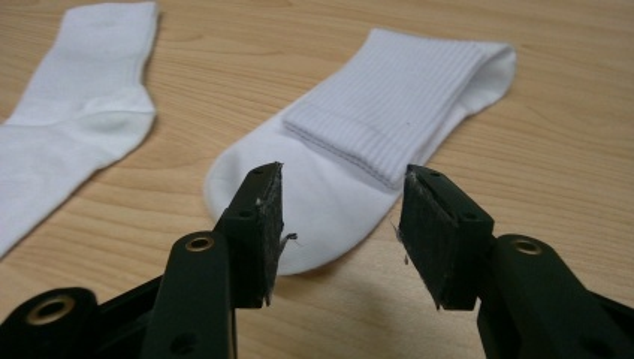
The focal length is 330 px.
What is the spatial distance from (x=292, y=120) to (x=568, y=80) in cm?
17.3

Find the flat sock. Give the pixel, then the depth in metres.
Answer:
(77,112), 0.191 metres

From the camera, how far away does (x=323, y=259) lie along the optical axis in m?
0.13

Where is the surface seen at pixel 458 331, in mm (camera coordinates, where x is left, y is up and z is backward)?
(-53, -57, -121)

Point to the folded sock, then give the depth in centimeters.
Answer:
(374, 142), 15.7 centimeters

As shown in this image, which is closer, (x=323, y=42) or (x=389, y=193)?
(x=389, y=193)

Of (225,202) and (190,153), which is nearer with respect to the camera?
(225,202)

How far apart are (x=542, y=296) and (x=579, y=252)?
0.362 ft

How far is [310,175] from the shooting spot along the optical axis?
0.16 m

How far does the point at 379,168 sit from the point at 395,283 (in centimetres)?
5.1

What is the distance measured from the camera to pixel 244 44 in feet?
0.76

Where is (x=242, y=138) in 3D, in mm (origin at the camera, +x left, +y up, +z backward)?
(39, 22, -174)

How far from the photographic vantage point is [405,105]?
170 mm

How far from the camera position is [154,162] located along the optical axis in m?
0.17

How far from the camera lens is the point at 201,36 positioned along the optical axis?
23.9cm

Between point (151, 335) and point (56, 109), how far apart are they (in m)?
0.21

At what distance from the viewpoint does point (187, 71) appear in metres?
0.22

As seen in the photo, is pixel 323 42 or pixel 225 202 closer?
pixel 225 202

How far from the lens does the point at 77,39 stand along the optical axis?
0.23 meters
